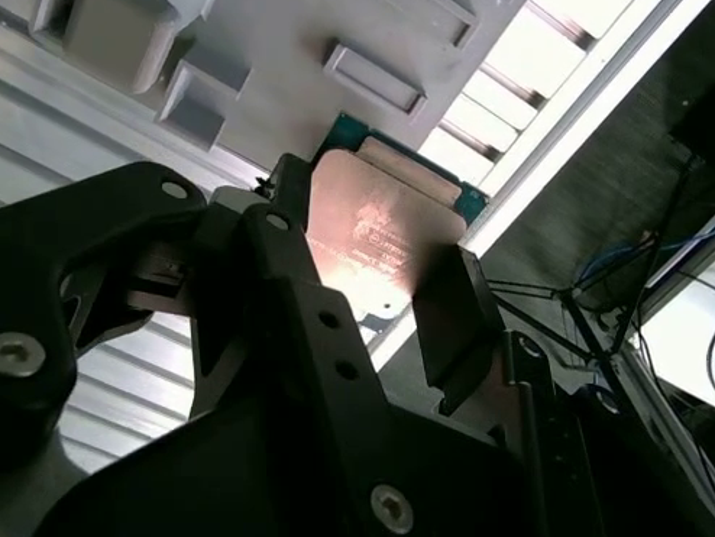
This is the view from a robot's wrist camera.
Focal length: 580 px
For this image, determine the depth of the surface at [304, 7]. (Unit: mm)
300 mm

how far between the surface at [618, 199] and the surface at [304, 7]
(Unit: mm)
1180 mm

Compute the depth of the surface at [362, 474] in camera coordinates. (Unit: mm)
64 mm

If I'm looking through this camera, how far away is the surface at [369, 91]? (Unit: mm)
315 mm

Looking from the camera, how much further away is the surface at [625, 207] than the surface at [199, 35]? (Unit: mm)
1014 mm

